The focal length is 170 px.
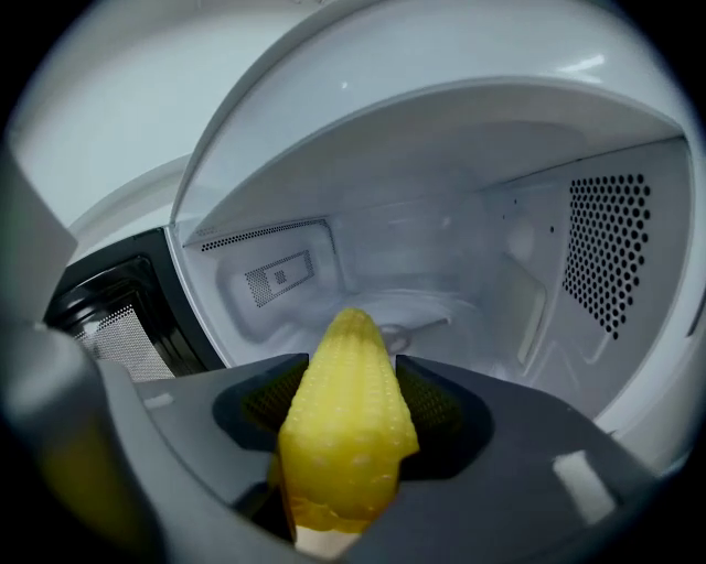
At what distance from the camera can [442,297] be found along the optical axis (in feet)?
0.89

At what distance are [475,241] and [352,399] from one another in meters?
0.27

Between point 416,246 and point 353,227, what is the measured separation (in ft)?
0.43

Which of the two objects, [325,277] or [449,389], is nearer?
[449,389]

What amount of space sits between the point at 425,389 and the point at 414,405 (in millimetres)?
15

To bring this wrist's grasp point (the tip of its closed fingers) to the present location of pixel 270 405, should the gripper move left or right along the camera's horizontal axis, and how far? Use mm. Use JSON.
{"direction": "left", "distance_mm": 29}

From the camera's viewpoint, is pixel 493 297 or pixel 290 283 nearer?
pixel 493 297

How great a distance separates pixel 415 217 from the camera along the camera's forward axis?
274mm

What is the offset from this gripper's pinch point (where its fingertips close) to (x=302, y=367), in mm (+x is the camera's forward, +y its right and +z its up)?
(-24, -21, 4)

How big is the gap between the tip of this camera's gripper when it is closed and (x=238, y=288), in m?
0.17

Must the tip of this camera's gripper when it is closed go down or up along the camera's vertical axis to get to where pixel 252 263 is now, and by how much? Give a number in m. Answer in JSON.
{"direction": "up", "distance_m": 0.072}

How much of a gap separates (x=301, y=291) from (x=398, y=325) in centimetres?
18.7

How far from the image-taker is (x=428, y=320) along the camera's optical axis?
230 millimetres

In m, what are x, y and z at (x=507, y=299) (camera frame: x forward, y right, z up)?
(0.144, 0.170, -0.024)

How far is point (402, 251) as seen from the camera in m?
0.31

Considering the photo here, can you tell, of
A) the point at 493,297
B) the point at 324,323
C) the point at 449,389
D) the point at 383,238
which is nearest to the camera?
the point at 449,389

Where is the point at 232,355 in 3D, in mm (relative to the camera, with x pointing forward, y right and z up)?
(167, -149, -96)

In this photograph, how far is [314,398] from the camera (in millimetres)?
64

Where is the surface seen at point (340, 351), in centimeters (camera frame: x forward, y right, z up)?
(8.3, -0.7, -3.9)

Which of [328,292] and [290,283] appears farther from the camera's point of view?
[328,292]

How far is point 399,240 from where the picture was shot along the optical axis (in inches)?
12.05

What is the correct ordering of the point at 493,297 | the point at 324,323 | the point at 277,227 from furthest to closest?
the point at 324,323 > the point at 277,227 > the point at 493,297

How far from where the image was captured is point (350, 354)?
8.2cm

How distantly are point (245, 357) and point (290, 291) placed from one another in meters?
0.14

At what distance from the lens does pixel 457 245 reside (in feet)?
0.83

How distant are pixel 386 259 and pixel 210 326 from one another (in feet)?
1.00

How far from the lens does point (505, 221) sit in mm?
162
